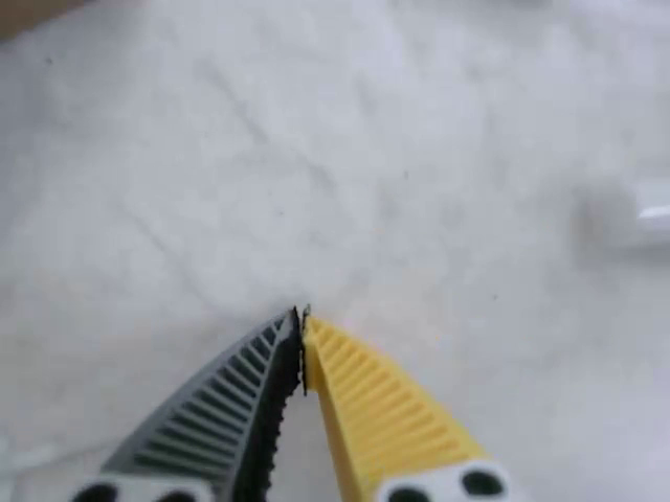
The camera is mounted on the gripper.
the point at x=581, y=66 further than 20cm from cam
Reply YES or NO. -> NO
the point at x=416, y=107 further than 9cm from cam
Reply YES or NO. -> YES
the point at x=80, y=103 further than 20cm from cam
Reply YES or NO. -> NO
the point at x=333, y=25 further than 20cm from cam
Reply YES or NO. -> NO
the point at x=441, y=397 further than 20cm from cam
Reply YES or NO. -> NO
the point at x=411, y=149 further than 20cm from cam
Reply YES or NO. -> NO
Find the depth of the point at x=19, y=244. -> 12cm
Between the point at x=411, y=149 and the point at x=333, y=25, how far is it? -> 4cm
